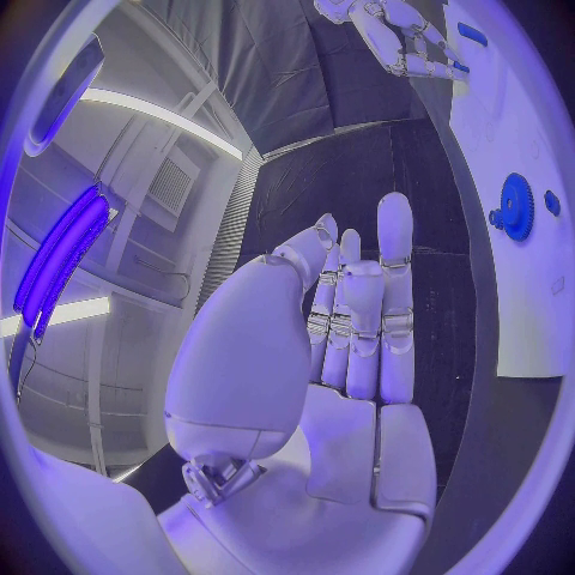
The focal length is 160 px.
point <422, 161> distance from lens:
24 in.
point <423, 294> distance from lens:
21 in.
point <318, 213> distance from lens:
33 in.
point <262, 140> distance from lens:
44 in.
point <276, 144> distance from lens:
45 in.
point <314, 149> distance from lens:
39 in.
